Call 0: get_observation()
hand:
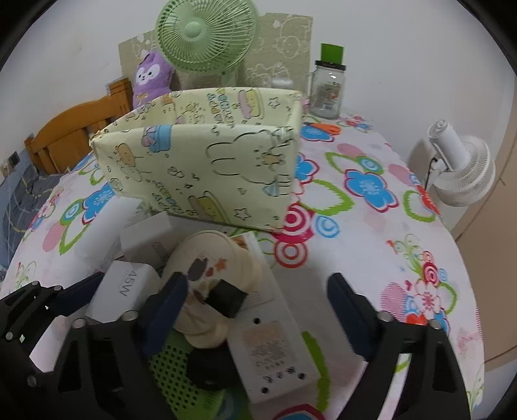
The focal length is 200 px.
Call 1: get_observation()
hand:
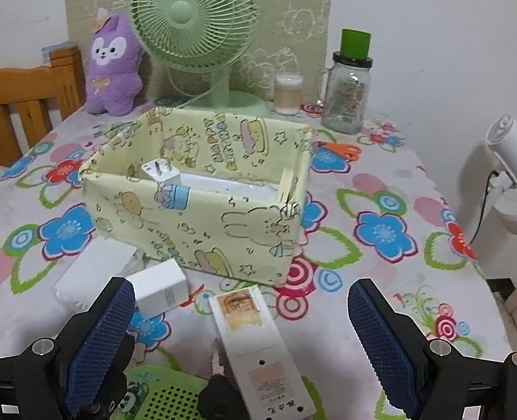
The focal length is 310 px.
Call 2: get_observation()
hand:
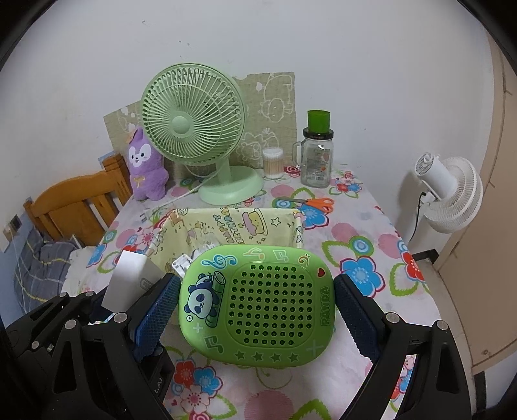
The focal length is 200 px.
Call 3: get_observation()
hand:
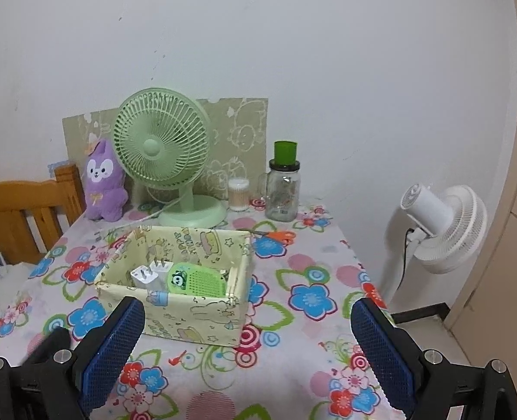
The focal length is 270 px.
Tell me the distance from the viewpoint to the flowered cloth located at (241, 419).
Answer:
9.2 inches
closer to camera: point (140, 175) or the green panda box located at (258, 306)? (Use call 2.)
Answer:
the green panda box located at (258, 306)
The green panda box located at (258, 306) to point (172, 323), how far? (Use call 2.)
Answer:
8.3 inches
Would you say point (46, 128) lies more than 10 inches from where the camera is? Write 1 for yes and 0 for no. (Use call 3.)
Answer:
1
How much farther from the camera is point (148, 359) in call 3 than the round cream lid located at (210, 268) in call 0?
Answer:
6.8 inches
